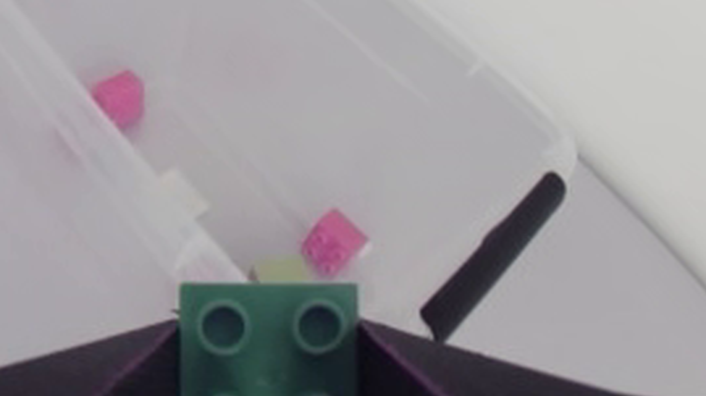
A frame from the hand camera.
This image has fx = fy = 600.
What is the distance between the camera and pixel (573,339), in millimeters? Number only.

441

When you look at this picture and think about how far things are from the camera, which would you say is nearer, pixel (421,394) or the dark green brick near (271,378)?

pixel (421,394)

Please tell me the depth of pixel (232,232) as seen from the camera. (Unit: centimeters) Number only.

38.7

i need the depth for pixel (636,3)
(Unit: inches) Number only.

18.4

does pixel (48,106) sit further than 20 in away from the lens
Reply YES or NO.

NO

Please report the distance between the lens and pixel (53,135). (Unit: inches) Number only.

14.9

